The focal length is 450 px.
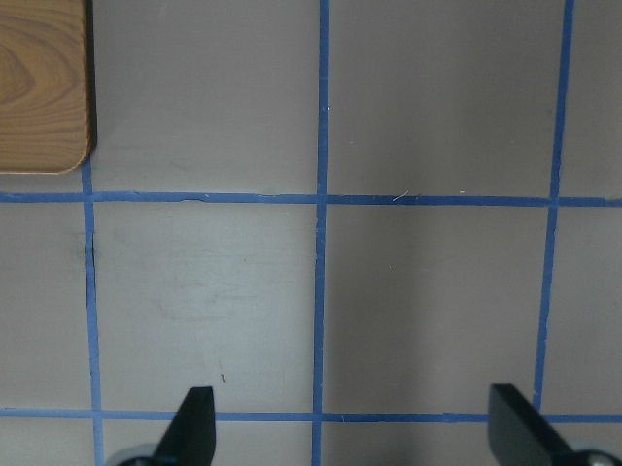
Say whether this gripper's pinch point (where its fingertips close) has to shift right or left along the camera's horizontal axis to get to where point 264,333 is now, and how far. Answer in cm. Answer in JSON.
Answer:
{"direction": "left", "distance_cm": 6.6}

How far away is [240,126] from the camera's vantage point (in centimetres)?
45.7

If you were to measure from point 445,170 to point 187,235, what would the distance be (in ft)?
0.906

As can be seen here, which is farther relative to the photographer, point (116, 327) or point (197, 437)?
point (116, 327)

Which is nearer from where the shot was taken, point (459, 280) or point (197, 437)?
point (197, 437)

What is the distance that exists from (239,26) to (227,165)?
137 millimetres

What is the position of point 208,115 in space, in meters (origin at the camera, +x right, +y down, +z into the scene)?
(-0.108, -0.119, 0.456)

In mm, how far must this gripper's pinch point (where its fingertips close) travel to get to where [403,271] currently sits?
325

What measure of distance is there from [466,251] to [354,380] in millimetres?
183

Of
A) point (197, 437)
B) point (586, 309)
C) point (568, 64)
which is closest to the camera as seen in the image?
point (197, 437)

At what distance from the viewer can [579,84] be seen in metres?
0.453

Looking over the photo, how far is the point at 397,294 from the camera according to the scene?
47.8 cm

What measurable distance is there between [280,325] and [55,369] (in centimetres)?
24.9

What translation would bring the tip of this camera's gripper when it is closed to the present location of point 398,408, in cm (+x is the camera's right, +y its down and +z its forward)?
(8.0, 13.5, 33.2)

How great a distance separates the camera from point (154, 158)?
46.0cm

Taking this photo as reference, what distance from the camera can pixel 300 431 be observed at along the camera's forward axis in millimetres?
495

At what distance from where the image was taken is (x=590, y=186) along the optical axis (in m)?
0.465

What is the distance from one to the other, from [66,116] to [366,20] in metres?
0.316

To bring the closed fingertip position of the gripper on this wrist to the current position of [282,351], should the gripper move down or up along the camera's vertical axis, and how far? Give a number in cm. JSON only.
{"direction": "down", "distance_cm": 7.1}

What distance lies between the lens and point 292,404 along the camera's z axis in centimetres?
49.1

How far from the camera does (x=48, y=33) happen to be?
1.454 ft

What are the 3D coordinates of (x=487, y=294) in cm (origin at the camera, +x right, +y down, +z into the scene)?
(18.3, 6.6, 47.8)

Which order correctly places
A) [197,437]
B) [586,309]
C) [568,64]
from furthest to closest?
[586,309] → [568,64] → [197,437]

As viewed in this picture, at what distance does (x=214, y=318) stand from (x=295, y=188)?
16.4cm

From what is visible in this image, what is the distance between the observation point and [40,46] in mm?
445

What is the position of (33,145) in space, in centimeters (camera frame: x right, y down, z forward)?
(-28.6, -8.9, 45.5)
